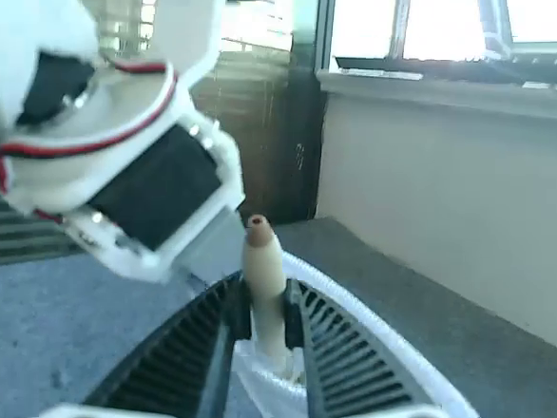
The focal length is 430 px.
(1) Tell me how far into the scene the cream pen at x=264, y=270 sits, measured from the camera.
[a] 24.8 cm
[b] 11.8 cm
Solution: [b] 11.8 cm
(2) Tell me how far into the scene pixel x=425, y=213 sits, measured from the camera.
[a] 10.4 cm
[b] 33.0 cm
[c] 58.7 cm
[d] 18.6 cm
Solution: [c] 58.7 cm
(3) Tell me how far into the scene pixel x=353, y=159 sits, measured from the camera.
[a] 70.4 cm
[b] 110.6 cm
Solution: [a] 70.4 cm
